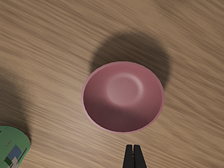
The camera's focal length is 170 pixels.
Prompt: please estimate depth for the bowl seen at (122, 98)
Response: Estimated at 0.245 metres.

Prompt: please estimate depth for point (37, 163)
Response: Estimated at 0.317 metres.

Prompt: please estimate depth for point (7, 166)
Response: Estimated at 0.233 metres.

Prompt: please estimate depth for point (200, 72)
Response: Estimated at 0.228 metres.

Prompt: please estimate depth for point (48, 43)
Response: Estimated at 0.222 metres.

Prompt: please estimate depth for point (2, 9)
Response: Estimated at 0.209 metres.

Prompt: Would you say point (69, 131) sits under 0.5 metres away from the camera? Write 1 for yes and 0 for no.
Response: 1

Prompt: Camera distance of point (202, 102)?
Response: I'd say 0.246 metres.

